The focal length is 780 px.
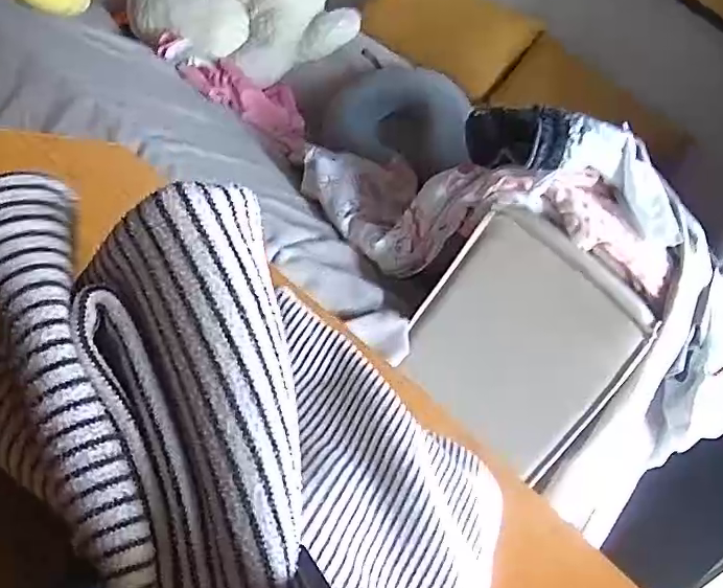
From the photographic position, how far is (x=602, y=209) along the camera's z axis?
92.2cm

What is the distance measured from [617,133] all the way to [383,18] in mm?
923

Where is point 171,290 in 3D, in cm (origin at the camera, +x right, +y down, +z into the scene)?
(-3.2, -0.1, 12.9)

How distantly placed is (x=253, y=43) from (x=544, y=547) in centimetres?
131.7

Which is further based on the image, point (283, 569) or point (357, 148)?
point (357, 148)

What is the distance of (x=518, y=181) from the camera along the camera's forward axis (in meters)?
0.949

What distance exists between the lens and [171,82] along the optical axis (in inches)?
52.61

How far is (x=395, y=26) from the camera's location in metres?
1.687

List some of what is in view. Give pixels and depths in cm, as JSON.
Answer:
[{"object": "striped garment", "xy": [183, 402], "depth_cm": 12.3}]

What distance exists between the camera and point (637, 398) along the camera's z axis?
3.050 feet

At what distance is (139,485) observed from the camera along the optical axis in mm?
120

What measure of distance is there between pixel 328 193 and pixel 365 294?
21.5 cm

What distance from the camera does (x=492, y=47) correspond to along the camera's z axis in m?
1.648

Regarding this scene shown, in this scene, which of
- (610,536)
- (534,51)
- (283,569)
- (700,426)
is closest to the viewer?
(283,569)

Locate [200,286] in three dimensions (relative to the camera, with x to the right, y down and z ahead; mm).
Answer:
(-27, -1, 129)

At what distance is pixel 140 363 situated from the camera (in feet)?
0.416

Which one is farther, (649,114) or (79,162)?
(649,114)

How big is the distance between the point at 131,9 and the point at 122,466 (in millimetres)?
1792
